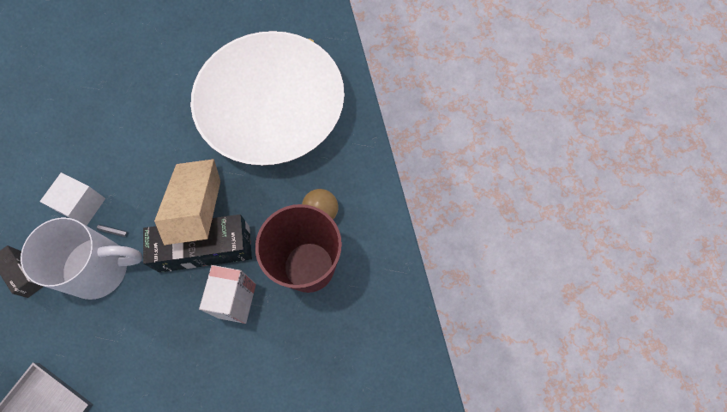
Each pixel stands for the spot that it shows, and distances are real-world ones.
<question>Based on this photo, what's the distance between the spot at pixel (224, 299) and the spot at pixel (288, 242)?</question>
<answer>10.1 centimeters</answer>
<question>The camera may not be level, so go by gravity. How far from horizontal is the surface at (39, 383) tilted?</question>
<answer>0°</answer>
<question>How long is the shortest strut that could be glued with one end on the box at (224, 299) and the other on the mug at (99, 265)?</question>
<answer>9.0 centimeters</answer>
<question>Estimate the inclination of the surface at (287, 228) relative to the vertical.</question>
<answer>8°</answer>
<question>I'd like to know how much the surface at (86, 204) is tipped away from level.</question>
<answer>90°</answer>
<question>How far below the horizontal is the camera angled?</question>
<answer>70°</answer>
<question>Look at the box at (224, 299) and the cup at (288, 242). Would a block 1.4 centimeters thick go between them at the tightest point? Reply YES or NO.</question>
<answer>YES</answer>
